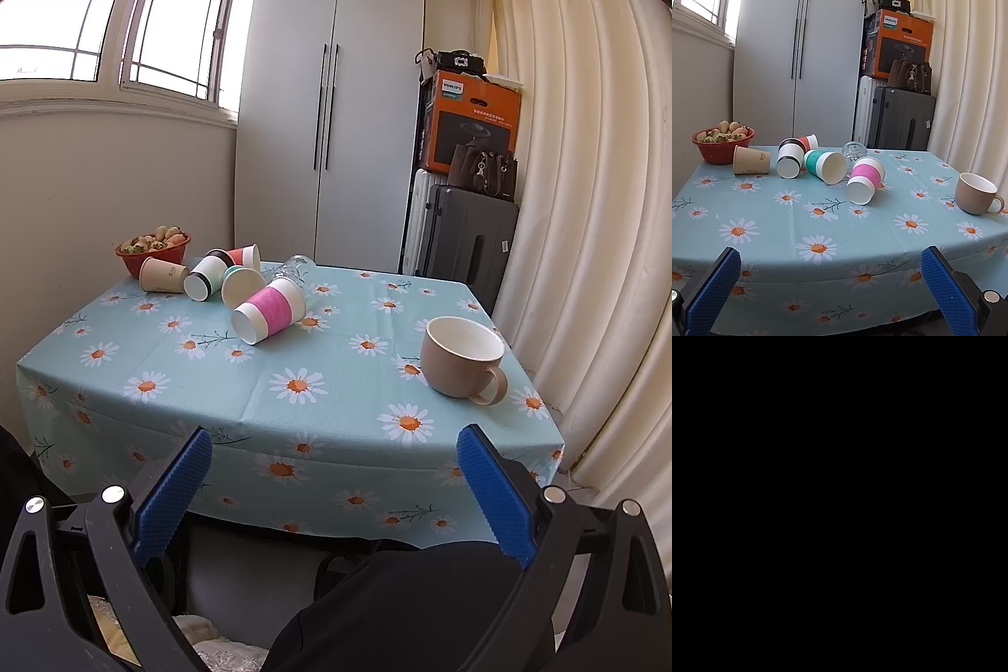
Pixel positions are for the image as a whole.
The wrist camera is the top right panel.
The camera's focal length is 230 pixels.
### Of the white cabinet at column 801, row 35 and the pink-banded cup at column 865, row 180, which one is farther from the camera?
the white cabinet

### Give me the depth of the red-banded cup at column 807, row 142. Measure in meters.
0.591 meters

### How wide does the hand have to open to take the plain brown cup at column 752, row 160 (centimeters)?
6.0 centimeters

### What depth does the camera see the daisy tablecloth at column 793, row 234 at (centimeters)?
34.8 centimeters

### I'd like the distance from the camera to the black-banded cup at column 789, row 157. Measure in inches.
19.6 inches

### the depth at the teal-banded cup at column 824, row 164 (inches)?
19.0 inches

